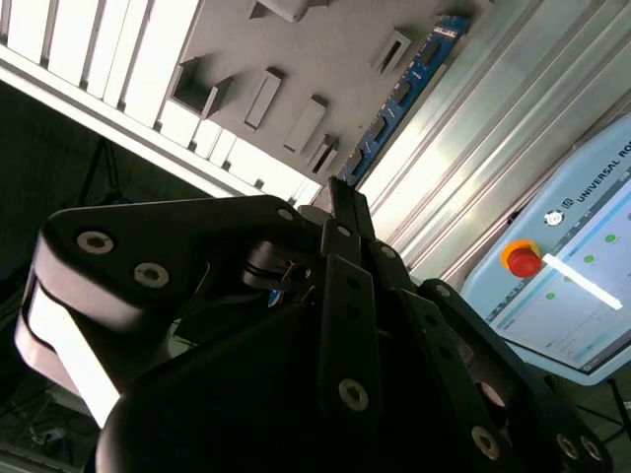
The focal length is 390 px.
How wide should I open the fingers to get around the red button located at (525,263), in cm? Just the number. 3.1
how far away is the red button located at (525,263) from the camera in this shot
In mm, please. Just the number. 374
